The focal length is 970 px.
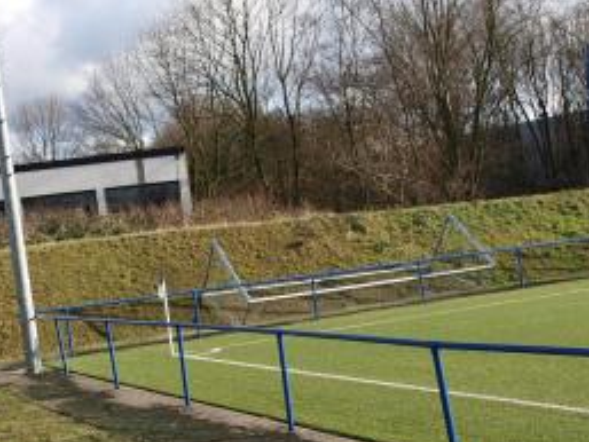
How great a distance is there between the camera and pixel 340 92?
54.5m

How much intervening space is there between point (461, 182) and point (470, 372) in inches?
1459

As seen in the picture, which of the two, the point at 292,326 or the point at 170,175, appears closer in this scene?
the point at 292,326

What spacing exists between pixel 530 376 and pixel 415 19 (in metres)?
40.6

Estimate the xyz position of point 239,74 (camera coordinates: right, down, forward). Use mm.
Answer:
(-3017, -7764, 53196)

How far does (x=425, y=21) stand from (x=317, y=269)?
2486 centimetres

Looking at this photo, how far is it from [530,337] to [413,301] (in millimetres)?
9941

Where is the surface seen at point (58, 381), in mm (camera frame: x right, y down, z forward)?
(-3776, 2557, 15169)

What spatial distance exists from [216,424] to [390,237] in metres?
20.6

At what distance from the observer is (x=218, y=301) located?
24.8 metres

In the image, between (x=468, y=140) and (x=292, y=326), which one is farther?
(x=468, y=140)

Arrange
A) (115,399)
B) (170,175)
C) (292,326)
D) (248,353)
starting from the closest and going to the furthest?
(115,399), (248,353), (292,326), (170,175)

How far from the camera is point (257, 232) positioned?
29262 mm

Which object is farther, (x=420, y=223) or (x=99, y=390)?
(x=420, y=223)

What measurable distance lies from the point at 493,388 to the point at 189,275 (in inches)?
666

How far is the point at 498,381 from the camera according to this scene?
36.4 ft

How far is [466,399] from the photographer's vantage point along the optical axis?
1016cm

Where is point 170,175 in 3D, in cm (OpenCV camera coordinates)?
(-575, -211, 4523)

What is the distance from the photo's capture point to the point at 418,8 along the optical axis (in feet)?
164

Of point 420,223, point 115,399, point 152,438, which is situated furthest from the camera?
point 420,223

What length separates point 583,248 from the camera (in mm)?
29368

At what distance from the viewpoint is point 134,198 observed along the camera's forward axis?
4471 centimetres

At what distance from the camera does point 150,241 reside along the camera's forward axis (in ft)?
91.0
